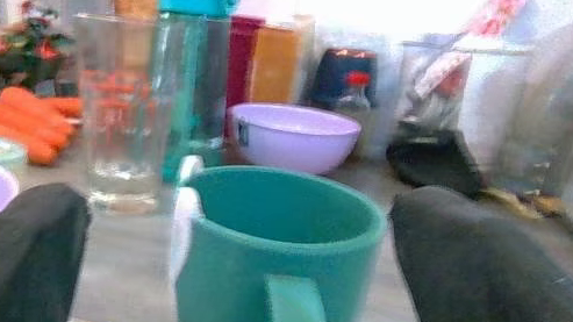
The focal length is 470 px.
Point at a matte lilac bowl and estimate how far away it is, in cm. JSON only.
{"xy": [287, 136], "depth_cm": 45.9}
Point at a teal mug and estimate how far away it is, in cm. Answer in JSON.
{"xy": [274, 247], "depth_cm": 14.5}
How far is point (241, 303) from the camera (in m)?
0.151
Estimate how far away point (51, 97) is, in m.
0.657
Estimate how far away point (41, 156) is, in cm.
45.6
